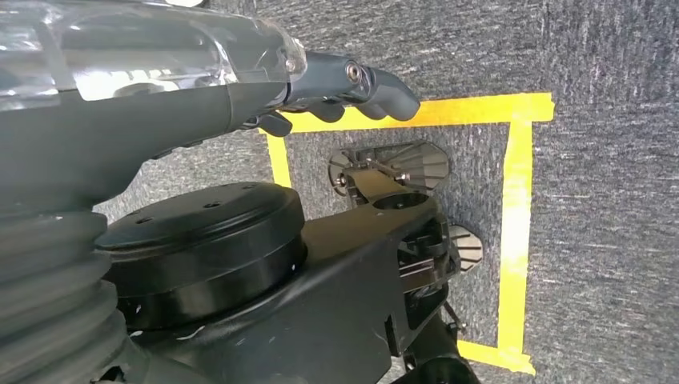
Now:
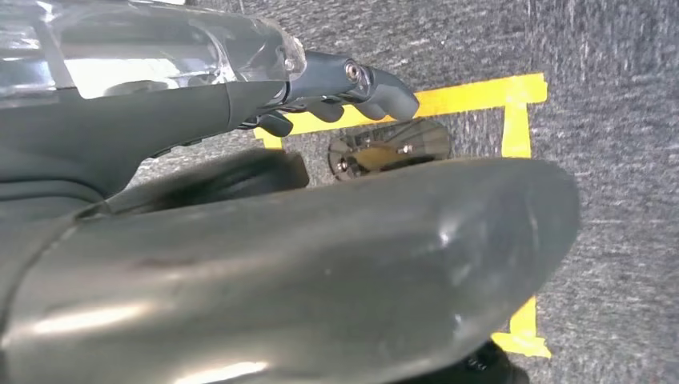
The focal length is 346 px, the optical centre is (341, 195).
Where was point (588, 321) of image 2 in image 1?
[575, 342]
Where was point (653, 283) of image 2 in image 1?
[644, 311]
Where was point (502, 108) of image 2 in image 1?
[507, 124]
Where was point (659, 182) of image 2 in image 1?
[658, 212]
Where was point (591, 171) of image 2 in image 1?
[591, 195]
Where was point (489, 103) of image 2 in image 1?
[495, 118]
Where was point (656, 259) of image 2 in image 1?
[648, 288]
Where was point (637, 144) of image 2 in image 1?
[640, 172]
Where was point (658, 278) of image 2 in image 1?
[649, 307]
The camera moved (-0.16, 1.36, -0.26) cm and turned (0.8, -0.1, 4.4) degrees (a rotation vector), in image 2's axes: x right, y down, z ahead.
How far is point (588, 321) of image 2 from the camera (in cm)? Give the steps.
In image 1: (575, 342)
Lens distortion: small
Without the rotation = (575, 342) rotated by (-0.8, 0.1, -4.4) degrees = (588, 329)
Parallax in y = 329 - 321 = 8 px, too small to triangulate
Depth by eye ≈ 57.4 cm
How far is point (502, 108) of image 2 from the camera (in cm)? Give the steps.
In image 1: (507, 124)
Lens distortion: small
Without the rotation = (507, 124) rotated by (-0.8, 0.1, -4.4) degrees = (502, 116)
Parallax in y = 116 - 108 = 8 px, too small to triangulate
Depth by eye ≈ 53.1 cm
